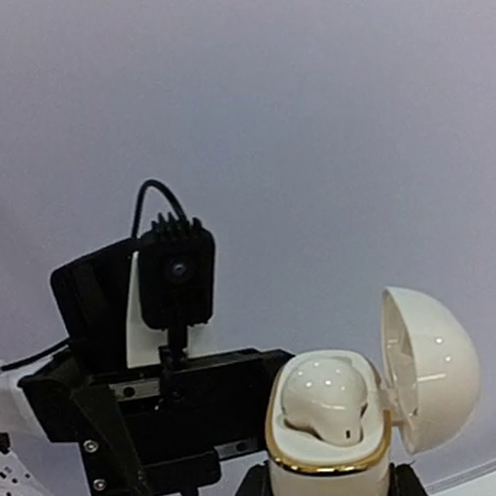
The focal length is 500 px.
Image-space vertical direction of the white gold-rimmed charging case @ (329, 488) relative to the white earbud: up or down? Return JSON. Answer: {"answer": "down"}
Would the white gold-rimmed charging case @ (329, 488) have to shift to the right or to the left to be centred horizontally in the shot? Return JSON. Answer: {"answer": "left"}
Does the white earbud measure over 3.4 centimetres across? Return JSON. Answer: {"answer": false}
